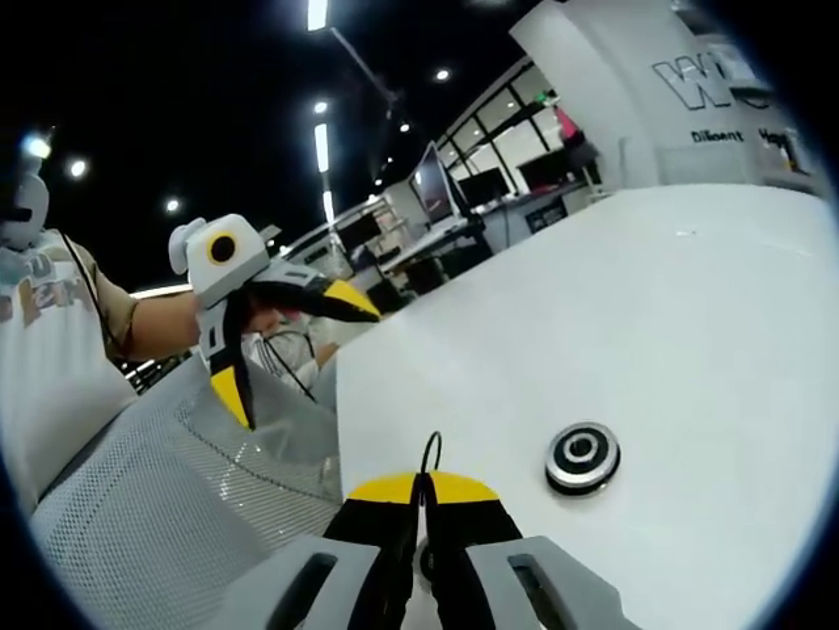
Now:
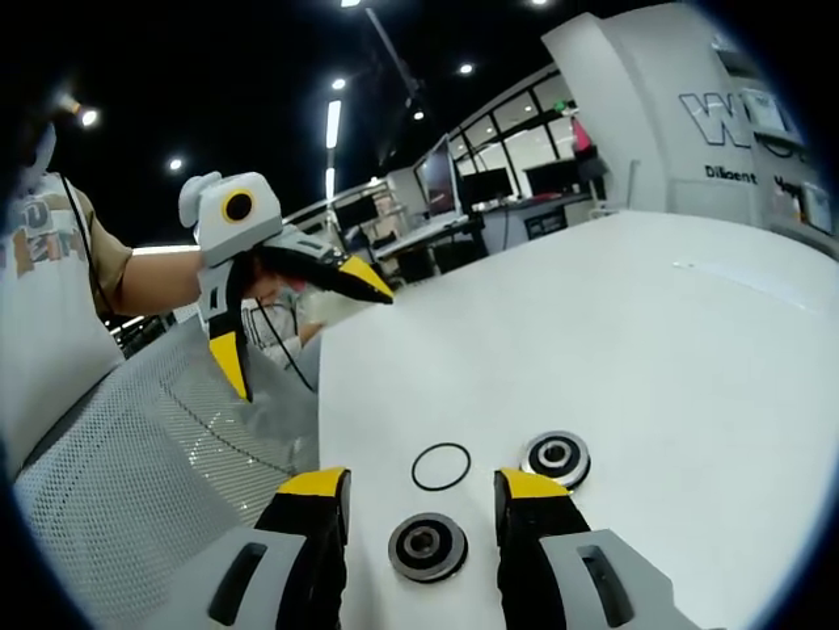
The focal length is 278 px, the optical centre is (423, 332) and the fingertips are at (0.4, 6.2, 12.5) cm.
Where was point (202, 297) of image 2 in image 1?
[202, 337]
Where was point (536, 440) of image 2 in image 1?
[561, 435]
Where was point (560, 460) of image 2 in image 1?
[587, 453]
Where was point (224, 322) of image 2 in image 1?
[224, 358]
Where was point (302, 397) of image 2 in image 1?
[321, 420]
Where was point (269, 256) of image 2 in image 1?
[261, 290]
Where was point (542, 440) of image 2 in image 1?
[566, 434]
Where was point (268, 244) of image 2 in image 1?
[257, 280]
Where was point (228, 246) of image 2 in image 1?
[220, 286]
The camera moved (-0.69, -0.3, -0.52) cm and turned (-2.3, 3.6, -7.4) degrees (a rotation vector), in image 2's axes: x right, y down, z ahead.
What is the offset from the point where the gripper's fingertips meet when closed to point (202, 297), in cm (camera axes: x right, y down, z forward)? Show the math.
In image 1: (202, 337)
Lens distortion: too large to triangulate
Depth: about 16.5 cm
Right of the camera: about -17.2 cm
Down from the camera: about -2.7 cm
From the fingertips = (right, down, depth) - fingertips = (-17.2, -2.7, 16.5) - (0.4, 6.2, 12.5) = (-17.6, -8.9, 4.0) cm
Between the fingers? no
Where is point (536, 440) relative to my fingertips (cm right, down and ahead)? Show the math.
In image 1: (561, 435)
Lens distortion: too large to triangulate
Depth: about 15.3 cm
Right of the camera: about 7.0 cm
Down from the camera: about 6.7 cm
From the fingertips = (right, down, depth) - fingertips = (7.0, 6.7, 15.3) - (0.4, 6.2, 12.5) = (6.6, 0.5, 2.8) cm
Between the fingers? no
